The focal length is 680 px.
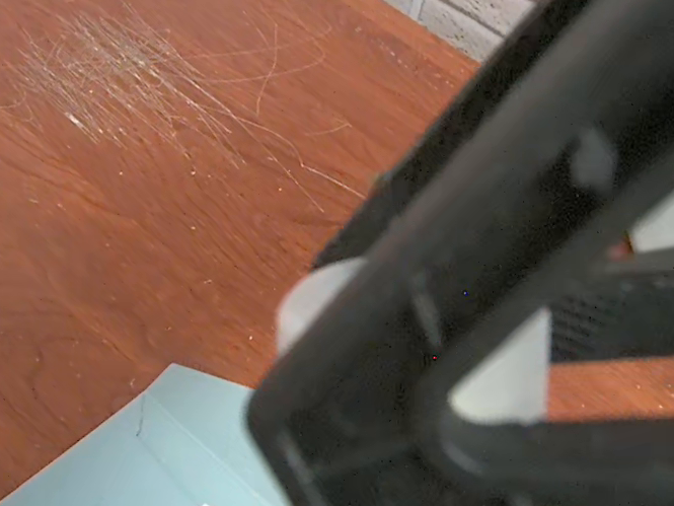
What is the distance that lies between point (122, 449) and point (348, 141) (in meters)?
0.278

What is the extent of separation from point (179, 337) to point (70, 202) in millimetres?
110

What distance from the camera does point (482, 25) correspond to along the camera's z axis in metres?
0.693

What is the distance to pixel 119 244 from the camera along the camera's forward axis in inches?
15.94

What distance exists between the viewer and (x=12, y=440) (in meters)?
0.315

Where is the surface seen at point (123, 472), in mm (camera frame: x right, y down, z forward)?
(-93, 92, 314)

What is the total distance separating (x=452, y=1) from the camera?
702mm

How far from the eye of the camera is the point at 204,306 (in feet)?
1.272

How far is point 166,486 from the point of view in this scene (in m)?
0.313

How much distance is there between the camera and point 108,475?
0.312m

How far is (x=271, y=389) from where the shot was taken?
54 millimetres

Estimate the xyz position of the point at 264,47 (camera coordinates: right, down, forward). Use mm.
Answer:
(-56, -156, 578)

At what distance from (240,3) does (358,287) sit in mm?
607

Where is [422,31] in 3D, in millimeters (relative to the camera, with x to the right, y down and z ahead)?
(86, -198, 665)

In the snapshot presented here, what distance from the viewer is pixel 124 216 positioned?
42.0 cm
